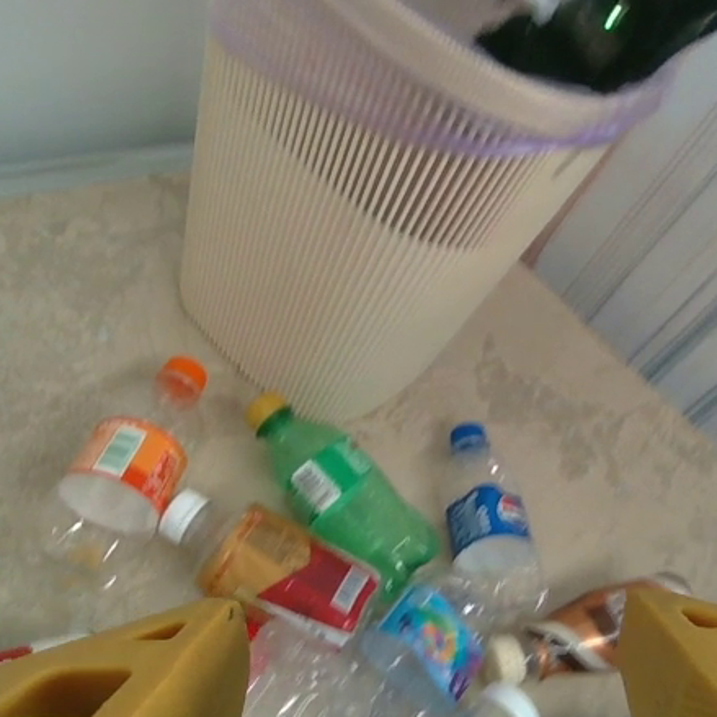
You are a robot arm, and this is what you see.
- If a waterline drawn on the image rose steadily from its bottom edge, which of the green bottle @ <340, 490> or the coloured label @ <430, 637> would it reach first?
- the coloured label
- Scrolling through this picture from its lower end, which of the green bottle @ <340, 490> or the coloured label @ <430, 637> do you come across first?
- the coloured label
